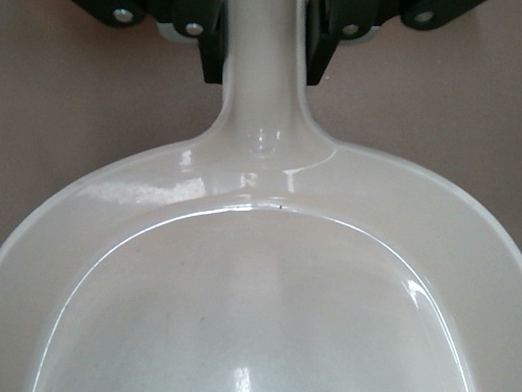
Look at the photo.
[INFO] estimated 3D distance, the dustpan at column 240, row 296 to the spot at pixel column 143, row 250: 48 mm
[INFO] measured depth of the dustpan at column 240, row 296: 179 mm
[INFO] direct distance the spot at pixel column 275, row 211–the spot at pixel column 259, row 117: 53 mm
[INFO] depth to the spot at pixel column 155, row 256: 178 mm
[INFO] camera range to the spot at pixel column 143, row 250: 177 mm
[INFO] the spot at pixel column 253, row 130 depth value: 146 mm
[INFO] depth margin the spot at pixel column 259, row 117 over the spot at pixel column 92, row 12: 37 mm
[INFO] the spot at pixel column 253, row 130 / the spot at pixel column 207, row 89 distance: 115 mm
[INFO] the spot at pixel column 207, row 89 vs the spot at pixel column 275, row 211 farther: the spot at pixel column 207, row 89
